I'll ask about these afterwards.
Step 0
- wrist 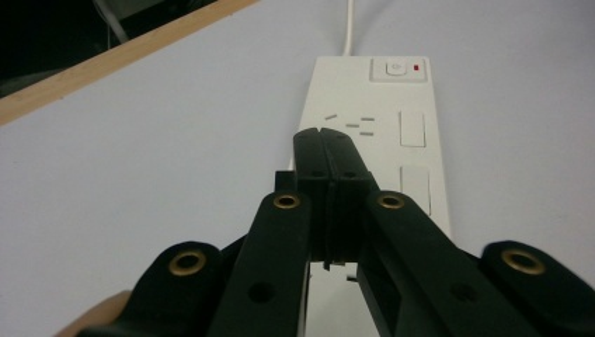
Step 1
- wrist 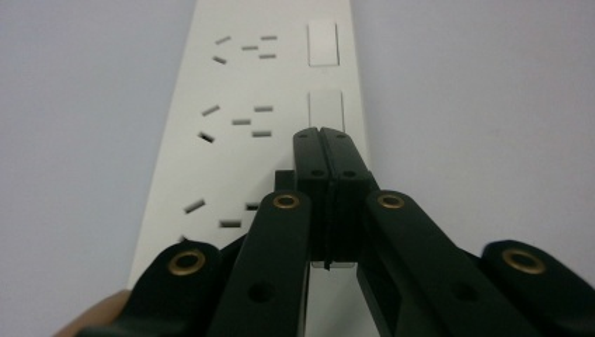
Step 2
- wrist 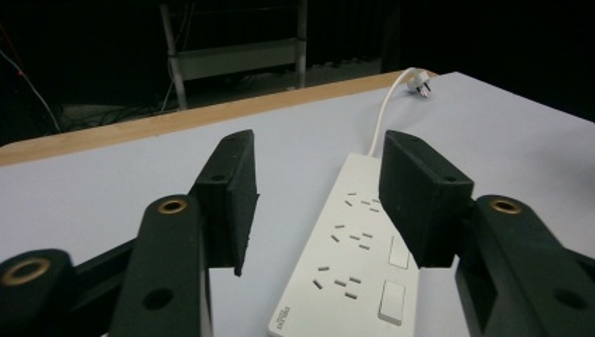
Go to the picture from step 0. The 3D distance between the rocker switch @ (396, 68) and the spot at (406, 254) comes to 0.191 meters.
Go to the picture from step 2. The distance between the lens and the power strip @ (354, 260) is 0.230 meters.
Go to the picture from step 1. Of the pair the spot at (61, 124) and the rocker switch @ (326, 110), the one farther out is the spot at (61, 124).
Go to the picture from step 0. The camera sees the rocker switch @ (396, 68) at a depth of 0.221 meters.
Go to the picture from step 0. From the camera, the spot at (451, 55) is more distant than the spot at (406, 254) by 0.204 meters.
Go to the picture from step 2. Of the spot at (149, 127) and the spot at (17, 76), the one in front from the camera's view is the spot at (149, 127).
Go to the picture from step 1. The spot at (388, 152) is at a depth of 0.145 meters.
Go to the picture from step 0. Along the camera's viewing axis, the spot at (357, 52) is 0.286 meters out.
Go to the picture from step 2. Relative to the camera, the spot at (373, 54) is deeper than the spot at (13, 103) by 1.320 meters.
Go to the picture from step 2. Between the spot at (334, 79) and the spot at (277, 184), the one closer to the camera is the spot at (277, 184).
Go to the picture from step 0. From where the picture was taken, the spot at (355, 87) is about 0.216 meters away.
